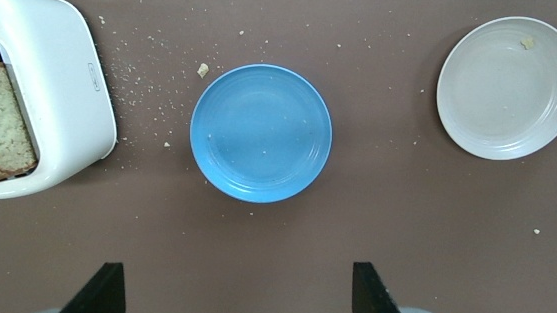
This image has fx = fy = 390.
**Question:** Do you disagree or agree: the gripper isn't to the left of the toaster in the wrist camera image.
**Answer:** agree

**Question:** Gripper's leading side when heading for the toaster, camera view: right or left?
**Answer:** left

